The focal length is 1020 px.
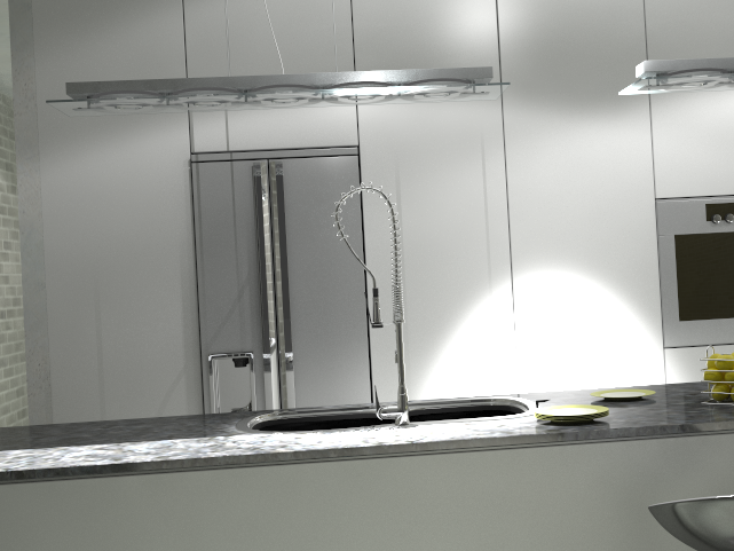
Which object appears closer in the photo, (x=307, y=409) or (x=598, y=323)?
(x=307, y=409)

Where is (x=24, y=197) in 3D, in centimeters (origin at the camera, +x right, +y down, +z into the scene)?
(-152, -35, 460)

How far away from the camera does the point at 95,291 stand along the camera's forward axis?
461 centimetres

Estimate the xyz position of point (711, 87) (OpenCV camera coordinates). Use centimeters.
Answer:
(123, -67, 355)

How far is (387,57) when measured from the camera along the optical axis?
15.3ft

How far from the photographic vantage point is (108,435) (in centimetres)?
324

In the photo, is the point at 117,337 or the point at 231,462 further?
the point at 117,337

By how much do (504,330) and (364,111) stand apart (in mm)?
1193

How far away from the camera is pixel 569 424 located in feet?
9.47

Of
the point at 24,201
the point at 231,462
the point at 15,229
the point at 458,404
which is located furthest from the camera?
the point at 15,229

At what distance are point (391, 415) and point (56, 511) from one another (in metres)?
0.97

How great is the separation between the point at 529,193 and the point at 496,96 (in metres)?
1.20

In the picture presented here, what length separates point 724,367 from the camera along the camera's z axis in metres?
3.07

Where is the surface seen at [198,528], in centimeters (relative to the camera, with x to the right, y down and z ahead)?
(-44, 67, 273)

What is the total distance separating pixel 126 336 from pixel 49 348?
13.3 inches

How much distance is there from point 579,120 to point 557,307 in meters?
0.88

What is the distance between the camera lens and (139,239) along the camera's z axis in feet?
15.1

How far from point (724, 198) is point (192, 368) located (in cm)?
258

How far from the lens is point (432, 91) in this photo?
337cm

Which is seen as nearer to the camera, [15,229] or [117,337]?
[117,337]

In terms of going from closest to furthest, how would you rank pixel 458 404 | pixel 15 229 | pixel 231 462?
pixel 231 462
pixel 458 404
pixel 15 229

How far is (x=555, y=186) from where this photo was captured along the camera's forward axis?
15.3 ft

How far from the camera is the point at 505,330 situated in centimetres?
466
